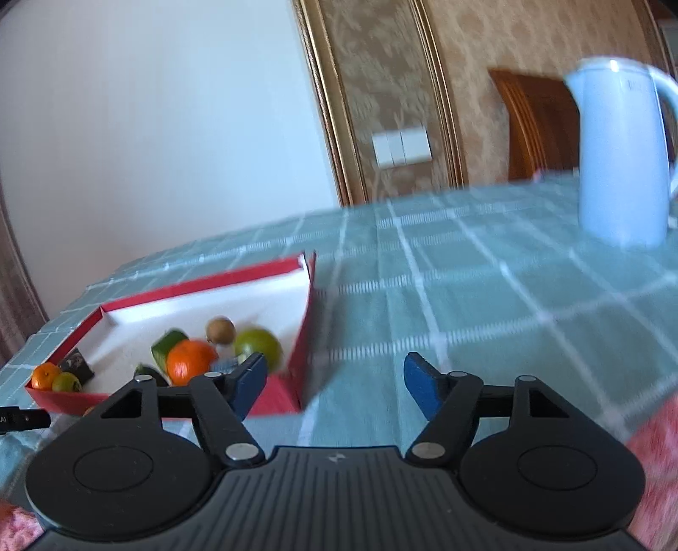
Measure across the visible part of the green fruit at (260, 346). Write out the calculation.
Physical size ≈ 3.6 cm
Endpoints: (236, 335), (281, 357)
Size in pixels = √((281 - 236)² + (357 - 335)²) = 50 px
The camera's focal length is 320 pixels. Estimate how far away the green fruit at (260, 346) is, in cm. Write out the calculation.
Distance = focal length · physical size / size in pixels = 320 · 3.6 / 50 = 23.0 cm
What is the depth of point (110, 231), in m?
0.834
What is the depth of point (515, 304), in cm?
23.3
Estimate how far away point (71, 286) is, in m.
0.852
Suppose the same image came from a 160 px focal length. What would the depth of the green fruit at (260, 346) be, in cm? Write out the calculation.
Distance = focal length · physical size / size in pixels = 160 · 3.6 / 50 = 11.5 cm
